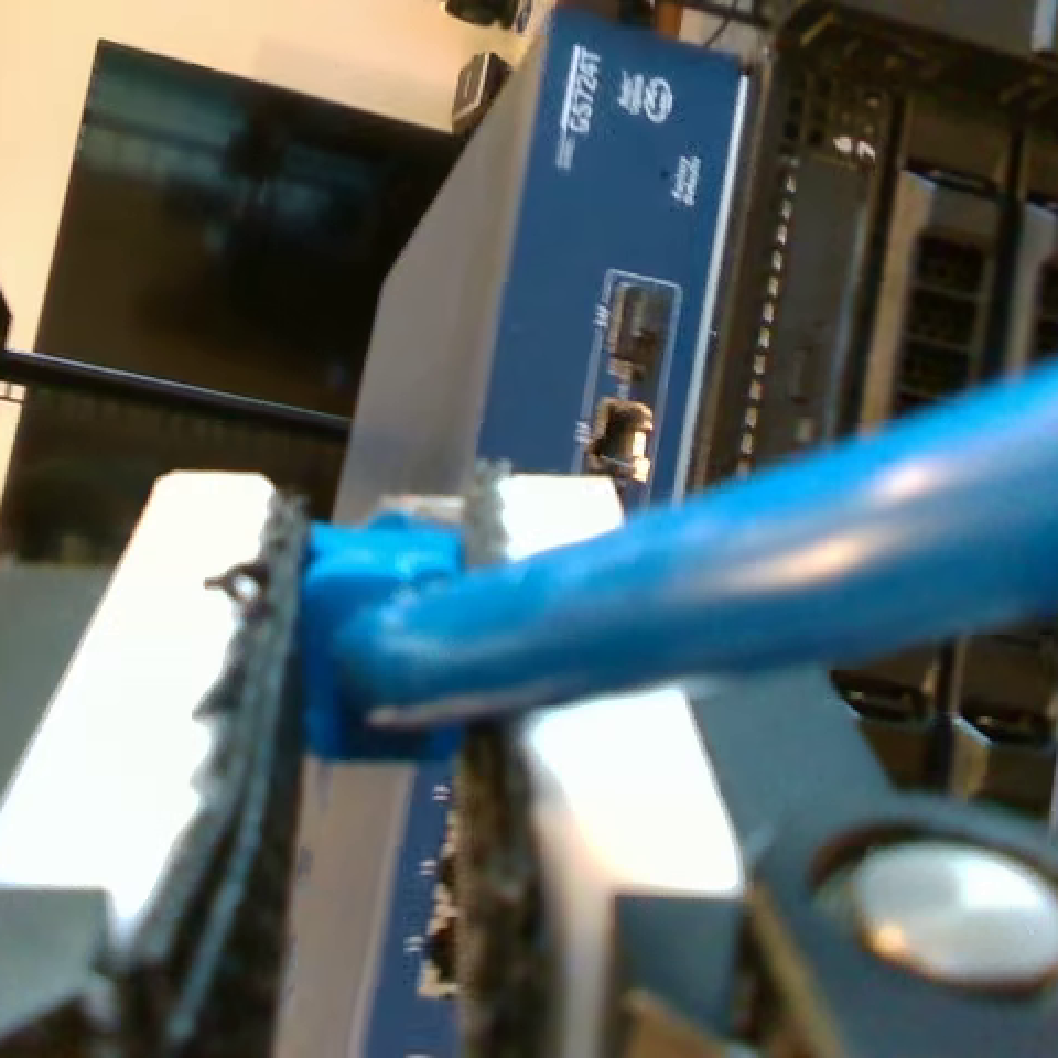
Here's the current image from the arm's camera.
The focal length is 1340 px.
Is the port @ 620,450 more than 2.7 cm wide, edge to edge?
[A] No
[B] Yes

A

